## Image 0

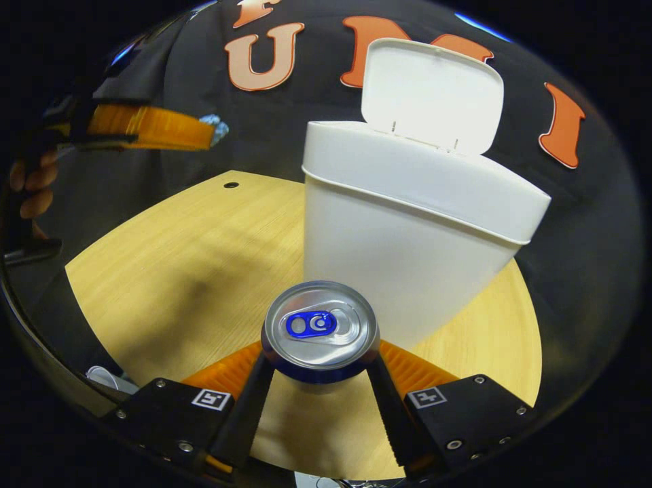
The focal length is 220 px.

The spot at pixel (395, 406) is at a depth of 6.1 cm.
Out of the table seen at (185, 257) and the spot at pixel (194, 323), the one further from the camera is the table seen at (185, 257).
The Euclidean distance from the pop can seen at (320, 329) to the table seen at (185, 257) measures 41.5 cm.
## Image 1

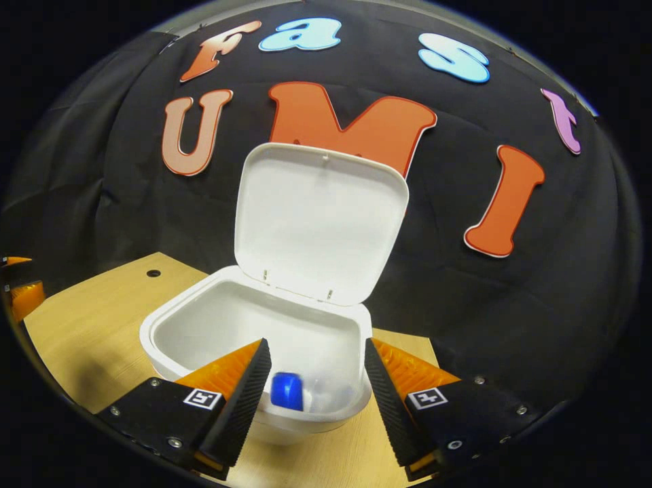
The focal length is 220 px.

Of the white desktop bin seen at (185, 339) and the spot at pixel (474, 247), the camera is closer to the white desktop bin seen at (185, 339).
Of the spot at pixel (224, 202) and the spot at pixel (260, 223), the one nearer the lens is the spot at pixel (260, 223).
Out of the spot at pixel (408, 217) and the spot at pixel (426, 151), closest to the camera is the spot at pixel (426, 151).
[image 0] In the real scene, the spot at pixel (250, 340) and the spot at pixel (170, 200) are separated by 62.7 cm, point to point.
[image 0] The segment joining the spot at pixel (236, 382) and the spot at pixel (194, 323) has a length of 26.6 cm.
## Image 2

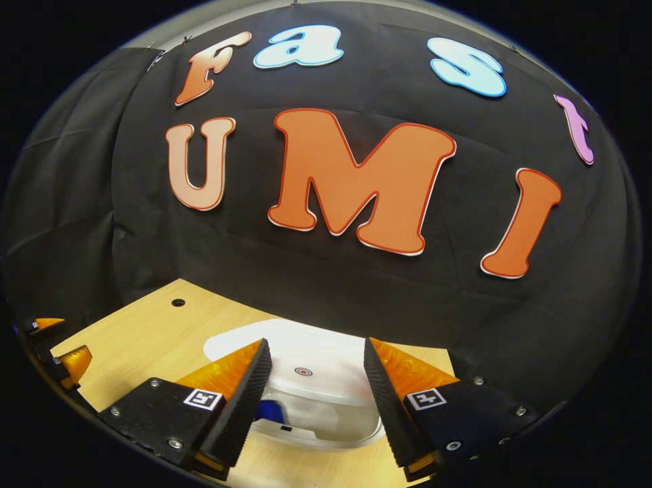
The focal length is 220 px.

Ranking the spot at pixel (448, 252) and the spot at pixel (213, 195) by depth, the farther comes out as the spot at pixel (213, 195).
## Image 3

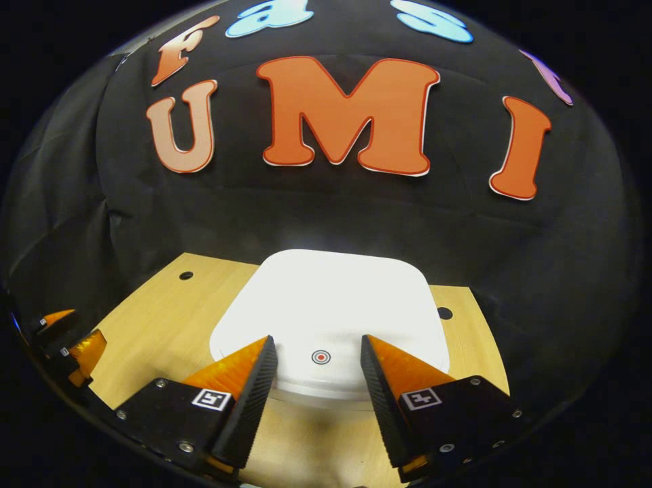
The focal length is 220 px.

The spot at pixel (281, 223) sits 55.9 cm from the camera.
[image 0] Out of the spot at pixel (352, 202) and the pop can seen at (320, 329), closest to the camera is the pop can seen at (320, 329).
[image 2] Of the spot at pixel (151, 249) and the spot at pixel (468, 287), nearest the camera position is the spot at pixel (468, 287).
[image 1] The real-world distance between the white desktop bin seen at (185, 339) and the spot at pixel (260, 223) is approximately 18.0 cm.
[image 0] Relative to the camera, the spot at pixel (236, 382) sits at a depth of 7.7 cm.
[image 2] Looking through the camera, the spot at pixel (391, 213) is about 39.7 cm away.
